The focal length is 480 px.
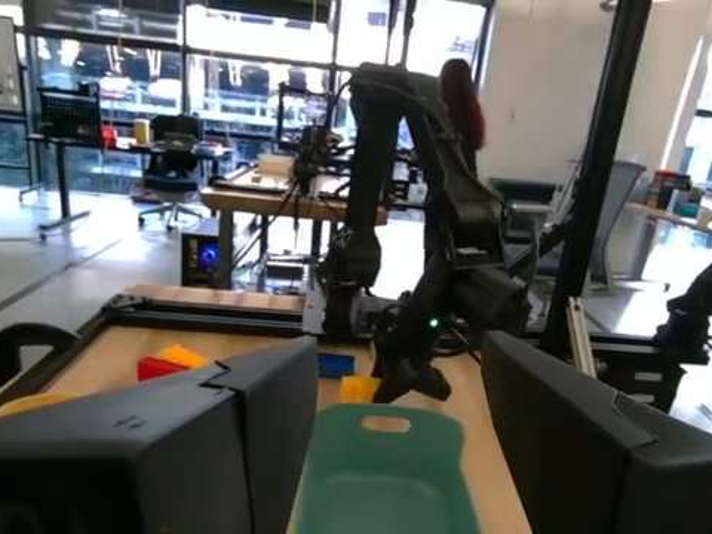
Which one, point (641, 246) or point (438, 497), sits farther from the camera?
point (641, 246)

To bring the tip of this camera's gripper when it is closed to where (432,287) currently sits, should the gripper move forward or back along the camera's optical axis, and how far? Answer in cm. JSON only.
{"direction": "forward", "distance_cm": 41.4}

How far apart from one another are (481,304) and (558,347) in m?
0.393

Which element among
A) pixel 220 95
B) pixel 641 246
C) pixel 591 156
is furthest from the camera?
pixel 220 95

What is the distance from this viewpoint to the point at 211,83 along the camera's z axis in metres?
4.242

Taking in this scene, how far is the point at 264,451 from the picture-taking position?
2.74 inches

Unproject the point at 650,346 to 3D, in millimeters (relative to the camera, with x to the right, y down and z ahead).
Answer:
(523, 141, 845)

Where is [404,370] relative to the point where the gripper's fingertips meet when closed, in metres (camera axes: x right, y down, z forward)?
(0.042, 0.091, 0.406)

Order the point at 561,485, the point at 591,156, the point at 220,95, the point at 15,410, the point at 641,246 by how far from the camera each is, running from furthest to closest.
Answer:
the point at 220,95
the point at 641,246
the point at 591,156
the point at 15,410
the point at 561,485

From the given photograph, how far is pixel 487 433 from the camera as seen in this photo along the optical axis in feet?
1.903

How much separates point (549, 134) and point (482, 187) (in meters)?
4.538

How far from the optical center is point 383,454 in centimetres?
47.1

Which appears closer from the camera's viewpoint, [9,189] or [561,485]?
[561,485]

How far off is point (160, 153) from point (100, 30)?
1.465 m

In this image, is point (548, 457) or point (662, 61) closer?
point (548, 457)

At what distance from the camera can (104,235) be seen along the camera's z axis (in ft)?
12.508

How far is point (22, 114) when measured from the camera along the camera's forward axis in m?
3.907

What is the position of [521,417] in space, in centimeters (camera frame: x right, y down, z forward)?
(2.9, 2.7, 8.5)

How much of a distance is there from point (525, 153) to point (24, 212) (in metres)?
4.520

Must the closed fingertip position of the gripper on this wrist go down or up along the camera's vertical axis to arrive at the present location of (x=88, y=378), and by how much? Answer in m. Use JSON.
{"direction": "down", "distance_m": 0.120}

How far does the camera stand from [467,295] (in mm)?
496

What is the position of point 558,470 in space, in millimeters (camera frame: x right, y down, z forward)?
(31, 31, 73)

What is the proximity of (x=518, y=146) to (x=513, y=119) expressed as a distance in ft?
0.832

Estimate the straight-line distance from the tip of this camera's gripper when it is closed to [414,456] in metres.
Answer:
0.397

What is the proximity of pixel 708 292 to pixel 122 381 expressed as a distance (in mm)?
884

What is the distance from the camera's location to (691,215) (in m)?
3.495

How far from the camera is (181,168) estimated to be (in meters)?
3.680
